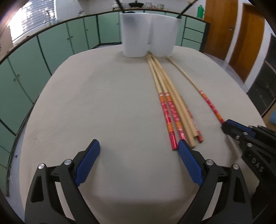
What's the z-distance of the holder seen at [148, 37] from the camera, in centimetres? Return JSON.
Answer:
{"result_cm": 21.2}
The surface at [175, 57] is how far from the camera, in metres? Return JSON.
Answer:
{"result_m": 0.258}
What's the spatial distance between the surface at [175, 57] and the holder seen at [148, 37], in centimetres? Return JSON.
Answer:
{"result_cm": 9.5}
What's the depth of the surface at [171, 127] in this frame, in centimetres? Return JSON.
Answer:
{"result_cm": 12.4}
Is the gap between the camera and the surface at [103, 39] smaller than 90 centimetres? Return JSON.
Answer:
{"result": false}
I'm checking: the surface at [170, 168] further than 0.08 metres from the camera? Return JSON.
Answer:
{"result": true}
